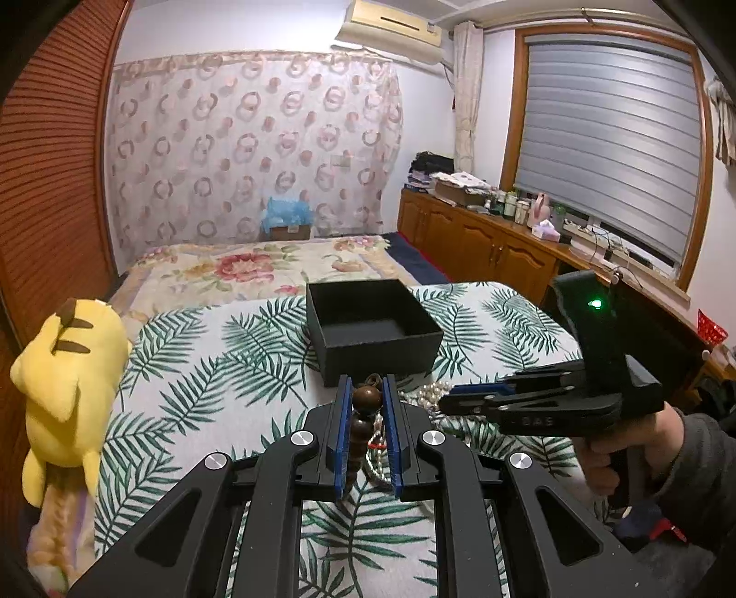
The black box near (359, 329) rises 5.7 cm from the work surface.
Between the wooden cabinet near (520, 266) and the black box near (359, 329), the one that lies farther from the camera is the wooden cabinet.
